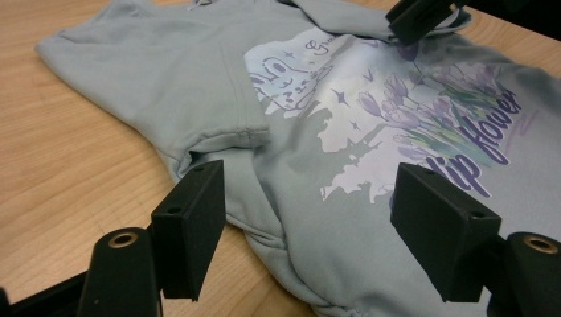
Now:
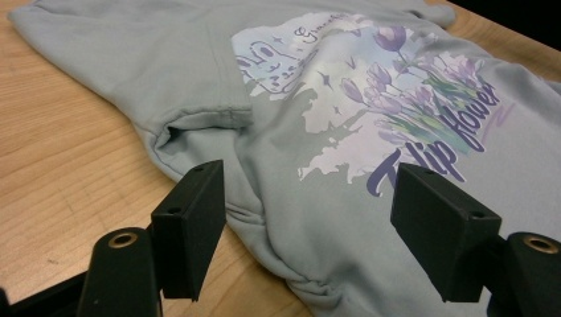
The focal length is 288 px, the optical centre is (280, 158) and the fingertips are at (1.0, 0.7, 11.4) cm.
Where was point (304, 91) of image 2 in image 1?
[319, 111]
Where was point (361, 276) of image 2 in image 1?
[388, 301]
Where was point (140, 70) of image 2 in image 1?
[159, 94]
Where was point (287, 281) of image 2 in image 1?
[312, 306]
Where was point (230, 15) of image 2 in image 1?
[241, 32]
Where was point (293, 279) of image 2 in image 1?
[317, 304]
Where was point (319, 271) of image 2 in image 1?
[343, 295]
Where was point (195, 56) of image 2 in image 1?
[210, 76]
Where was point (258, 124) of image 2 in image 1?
[276, 143]
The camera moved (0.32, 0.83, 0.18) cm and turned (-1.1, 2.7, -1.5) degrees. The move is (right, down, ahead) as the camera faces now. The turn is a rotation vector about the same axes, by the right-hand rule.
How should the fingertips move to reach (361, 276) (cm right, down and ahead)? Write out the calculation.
Same point in image 1: (388, 301)
Lens distortion: small
With the camera's turn undone = (388, 301) rotated by (1.1, -2.7, 1.5) degrees = (368, 294)
Shift in y = 294 − 276 = 18 px
Pixels from centre = 294 − 158 = 136 px
Depth = (focal length × move down − pixels from centre × move ahead) ÷ shift = (288 × 0.83 − 136 × 0.18) ÷ 18 = (239.04 − 24.48) ÷ 18 = 214.56 ÷ 18 = 11.9 cm
Right of the camera = (x − centre x) × depth ÷ focal length = (361 − 280) × 11.9 ÷ 288 = 3.3 cm
Down from the camera = (y − centre y) × depth ÷ focal length = (276 − 158) × 11.9 ÷ 288 = 4.9 cm
Offset = (right, down, depth) − fingertips = (3.3, 4.9, 11.9) − (1.0, 0.7, 11.4) = (2.3, 4.2, 0.5) cm
Between the fingers? no
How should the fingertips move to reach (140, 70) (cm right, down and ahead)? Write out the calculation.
Same point in image 1: (159, 94)
Lens distortion: small
With the camera's turn undone = (159, 94) rotated by (1.1, -2.7, 1.5) degrees = (144, 83)
Shift in y = 83 − 70 = 13 px
Pixels from centre = 83 − 158 = -75 px
Depth = (focal length × move down − pixels from centre × move ahead) ÷ shift = (288 × 0.83 − (-75) × 0.18) ÷ 13 = (239.04 − (-13.5)) ÷ 13 = 252.54 ÷ 13 = 19.4 cm
Right of the camera = (x − centre x) × depth ÷ focal length = (140 − 280) × 19.4 ÷ 288 = -9.4 cm
Down from the camera = (y − centre y) × depth ÷ focal length = (70 − 158) × 19.4 ÷ 288 = -5.9 cm
Offset = (right, down, depth) − fingertips = (-9.4, -5.9, 19.4) − (1.0, 0.7, 11.4) = (-10.4, -6.6, 8.0) cm
Between the fingers? no
